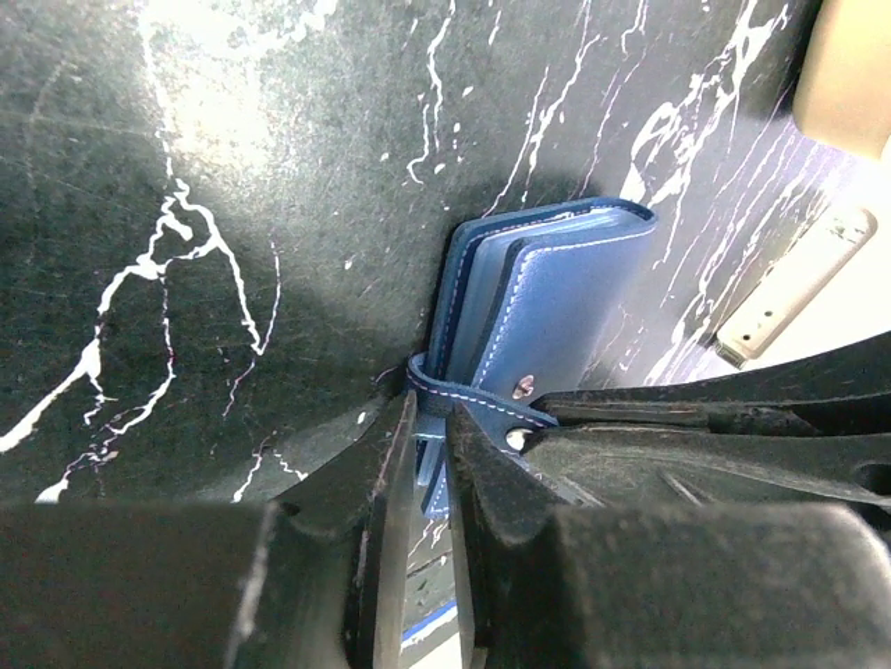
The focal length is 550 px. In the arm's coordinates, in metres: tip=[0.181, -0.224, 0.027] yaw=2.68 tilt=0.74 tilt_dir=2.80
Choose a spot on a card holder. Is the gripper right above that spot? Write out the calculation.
Card holder: at (557, 300)
Spot straight below the gripper: (428, 407)
Error right in the picture ≈ 0.036 m
Error up in the picture ≈ 0.025 m
Picture right, in the arm's axes = (cos(yaw), sin(yaw)) = (cos(2.68), sin(2.68)) = (-0.895, 0.445)
Picture up, in the arm's axes = (-sin(yaw), cos(yaw)) = (-0.445, -0.895)
Move = error right × picture right + error up × picture up = 0.036 × (-0.895, 0.445) + 0.025 × (-0.445, -0.895) = (-0.043, -0.006) m
Target = tip + move = (0.181, -0.224) + (-0.043, -0.006) = (0.138, -0.230) m
Distance to move = √((-0.043)² + (-0.006)²) = 0.043 m
Lined up (within 0.02 m)? 0.043 ≥ 0.02, so no
